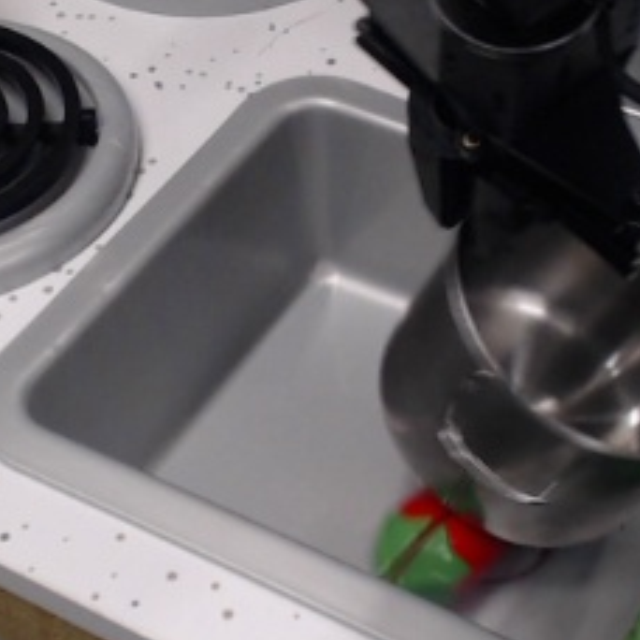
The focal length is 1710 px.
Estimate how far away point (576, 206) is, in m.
0.426
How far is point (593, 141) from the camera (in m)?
0.413
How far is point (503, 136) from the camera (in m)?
0.414
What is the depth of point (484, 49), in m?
0.375
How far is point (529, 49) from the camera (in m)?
0.372
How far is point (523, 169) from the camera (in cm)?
43.3
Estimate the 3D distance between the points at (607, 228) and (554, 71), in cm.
4.7
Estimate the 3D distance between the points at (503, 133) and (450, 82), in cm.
1.9
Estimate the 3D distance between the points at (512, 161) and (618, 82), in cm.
3.4
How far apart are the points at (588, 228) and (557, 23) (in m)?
0.069
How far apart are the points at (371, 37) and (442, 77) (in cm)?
4.0
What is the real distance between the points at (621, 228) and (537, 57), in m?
0.064
